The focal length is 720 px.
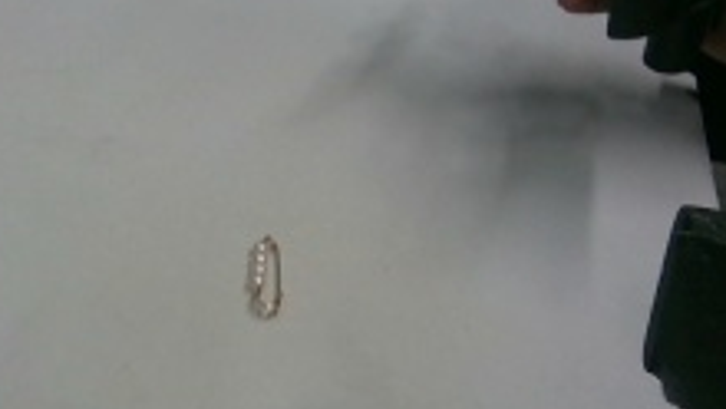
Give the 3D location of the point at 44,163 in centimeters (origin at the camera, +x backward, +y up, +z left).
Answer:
(-27.0, 1.7, 12.8)

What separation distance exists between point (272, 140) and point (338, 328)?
0.352 feet

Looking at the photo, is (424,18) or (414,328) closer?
(414,328)

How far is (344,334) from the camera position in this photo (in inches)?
9.56

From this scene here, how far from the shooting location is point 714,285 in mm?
83

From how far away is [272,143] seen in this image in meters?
0.317

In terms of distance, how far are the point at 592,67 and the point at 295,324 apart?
0.932ft

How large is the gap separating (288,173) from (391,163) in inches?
1.94

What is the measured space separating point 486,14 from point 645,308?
9.71 inches

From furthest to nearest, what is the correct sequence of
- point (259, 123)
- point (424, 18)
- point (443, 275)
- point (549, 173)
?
point (424, 18)
point (549, 173)
point (259, 123)
point (443, 275)

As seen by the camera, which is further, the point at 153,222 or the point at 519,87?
the point at 519,87

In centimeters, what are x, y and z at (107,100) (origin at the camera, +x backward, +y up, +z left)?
(-31.4, 4.8, 11.7)

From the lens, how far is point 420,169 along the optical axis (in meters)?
0.327

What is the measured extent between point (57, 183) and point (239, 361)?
4.19 inches

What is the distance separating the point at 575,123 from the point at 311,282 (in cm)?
19.6

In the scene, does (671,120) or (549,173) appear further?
(671,120)

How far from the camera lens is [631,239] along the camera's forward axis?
12.79 inches

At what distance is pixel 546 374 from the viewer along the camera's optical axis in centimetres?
25.3

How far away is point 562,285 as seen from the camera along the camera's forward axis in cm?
29.0

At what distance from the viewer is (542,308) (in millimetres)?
277

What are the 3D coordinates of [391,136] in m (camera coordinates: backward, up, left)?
(-0.344, 0.032, -0.012)

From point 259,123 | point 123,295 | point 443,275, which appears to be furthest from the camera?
point 259,123

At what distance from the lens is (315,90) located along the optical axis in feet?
1.184
